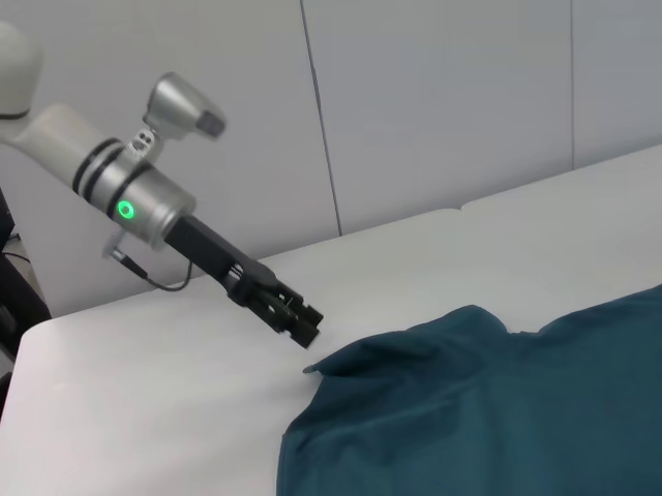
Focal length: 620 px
Operator: What's the z-distance of pixel (x=290, y=408) from the camera? No need to be exact.
Robot: about 54 centimeters
Operator: What's the distance to pixel (x=96, y=165) from the camera position? No need to be exact.
Robot: about 48 centimeters
Operator: Depth of pixel (x=241, y=59) from the viewer? No need to be exact.
Robot: about 75 centimeters
